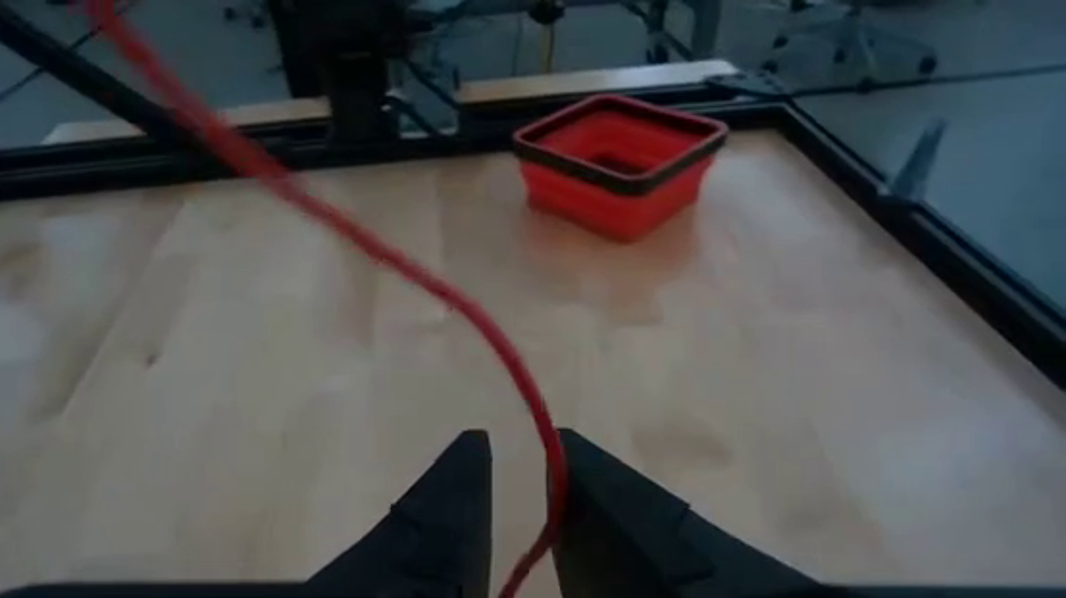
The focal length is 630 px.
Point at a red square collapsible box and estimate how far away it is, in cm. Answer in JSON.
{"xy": [634, 135], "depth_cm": 49.1}
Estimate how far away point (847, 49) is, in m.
2.820
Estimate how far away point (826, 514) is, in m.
0.264
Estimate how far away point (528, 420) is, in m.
0.317
